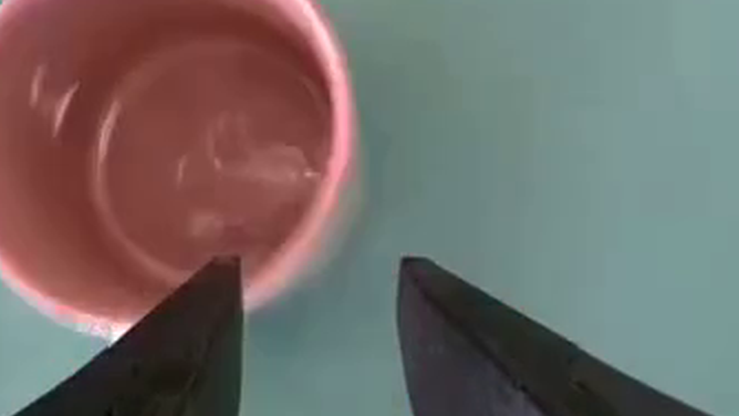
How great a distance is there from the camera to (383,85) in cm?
24.4

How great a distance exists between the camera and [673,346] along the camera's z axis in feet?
0.791

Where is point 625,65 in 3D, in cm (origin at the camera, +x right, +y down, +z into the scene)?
(8.1, -4.7, 24.5)

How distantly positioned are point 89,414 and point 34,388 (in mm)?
205

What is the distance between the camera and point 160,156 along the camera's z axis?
203 mm

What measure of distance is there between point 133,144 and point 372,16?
0.095m

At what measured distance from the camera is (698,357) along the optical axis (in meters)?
0.241

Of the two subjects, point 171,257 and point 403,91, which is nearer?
point 171,257

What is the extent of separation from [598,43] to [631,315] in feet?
0.288

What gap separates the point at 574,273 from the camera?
24.2 cm

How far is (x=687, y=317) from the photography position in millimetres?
242

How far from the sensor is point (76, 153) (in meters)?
0.186

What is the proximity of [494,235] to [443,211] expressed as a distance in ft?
0.058

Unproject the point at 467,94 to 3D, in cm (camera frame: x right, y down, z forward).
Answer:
(3.1, -3.8, 24.4)

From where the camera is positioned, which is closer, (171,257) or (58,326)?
(171,257)

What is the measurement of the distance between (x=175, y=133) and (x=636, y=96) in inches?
5.83

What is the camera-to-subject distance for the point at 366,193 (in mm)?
242

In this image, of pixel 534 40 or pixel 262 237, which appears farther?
pixel 534 40

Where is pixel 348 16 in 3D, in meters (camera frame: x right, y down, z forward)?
(-0.008, -0.066, 0.245)

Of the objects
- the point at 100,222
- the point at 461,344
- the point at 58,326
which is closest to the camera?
the point at 461,344

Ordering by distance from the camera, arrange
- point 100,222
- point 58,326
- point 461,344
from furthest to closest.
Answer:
point 58,326 → point 100,222 → point 461,344

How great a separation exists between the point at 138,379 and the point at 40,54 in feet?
0.407

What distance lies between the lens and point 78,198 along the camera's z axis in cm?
18.5
